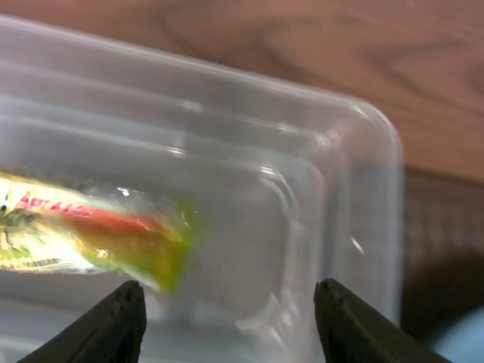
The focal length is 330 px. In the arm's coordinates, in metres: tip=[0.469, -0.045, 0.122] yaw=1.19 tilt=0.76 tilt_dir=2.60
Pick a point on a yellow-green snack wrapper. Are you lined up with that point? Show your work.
Yellow-green snack wrapper: pixel (43, 227)
Spot straight below the gripper: (197, 288)
Gap right in the image ~ -0.087 m
Gap up in the image ~ 0.033 m
Image right, in the arm's axes = (cos(yaw), sin(yaw)) = (cos(1.19), sin(1.19)) = (0.372, 0.928)
Image up, in the arm's axes = (-sin(yaw), cos(yaw)) = (-0.928, 0.372)
Move = gap right * image right + gap up * image up = -0.087 * (0.372, 0.928) + 0.033 * (-0.928, 0.372) = (-0.063, -0.068) m
Goal = tip + move = (0.469, -0.045) + (-0.063, -0.068) = (0.406, -0.113) m
Length of the move = sqrt((-0.063)**2 + (-0.068)**2) = 0.093 m
Lined up (within 0.02 m)? 0.093 >= 0.02, so no
